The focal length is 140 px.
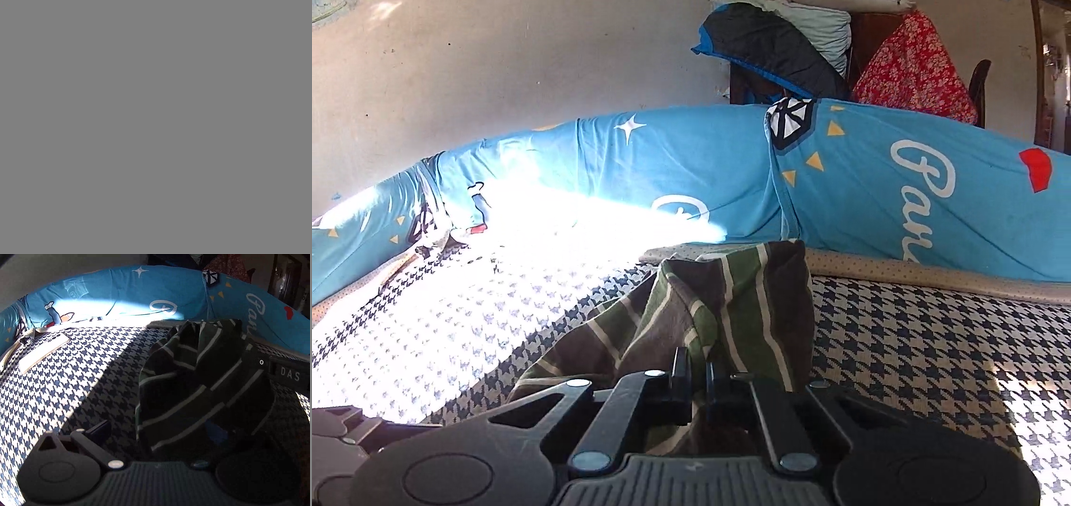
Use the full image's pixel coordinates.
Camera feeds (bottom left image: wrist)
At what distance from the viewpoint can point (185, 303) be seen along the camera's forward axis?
0.347 metres

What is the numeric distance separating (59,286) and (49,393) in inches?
15.07

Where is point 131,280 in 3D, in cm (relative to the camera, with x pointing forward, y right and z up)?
(31.7, -7.4, 29.8)

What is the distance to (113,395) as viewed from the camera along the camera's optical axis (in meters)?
0.223

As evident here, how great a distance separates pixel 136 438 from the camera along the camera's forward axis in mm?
179

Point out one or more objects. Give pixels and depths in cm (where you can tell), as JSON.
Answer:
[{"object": "pale strap", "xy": [11, 349]}, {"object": "white phone", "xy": [43, 351], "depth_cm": 28.1}, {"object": "houndstooth bed cover", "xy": [64, 390], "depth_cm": 22.2}]

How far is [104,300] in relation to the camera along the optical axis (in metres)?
0.348

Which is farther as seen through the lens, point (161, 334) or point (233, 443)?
point (161, 334)

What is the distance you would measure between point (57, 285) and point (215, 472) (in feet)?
1.926

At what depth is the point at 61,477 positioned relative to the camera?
42 mm

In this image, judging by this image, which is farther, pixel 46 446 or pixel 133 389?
pixel 133 389

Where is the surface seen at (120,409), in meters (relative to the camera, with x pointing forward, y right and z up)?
(0.208, -0.056, -0.033)

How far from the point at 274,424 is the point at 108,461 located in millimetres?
274

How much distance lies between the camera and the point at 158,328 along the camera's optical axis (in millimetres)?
358

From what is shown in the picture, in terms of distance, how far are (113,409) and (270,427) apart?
27.0 cm

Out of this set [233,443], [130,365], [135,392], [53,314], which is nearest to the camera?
[233,443]

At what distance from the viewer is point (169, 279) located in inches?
12.28

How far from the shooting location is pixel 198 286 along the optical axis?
1.035ft
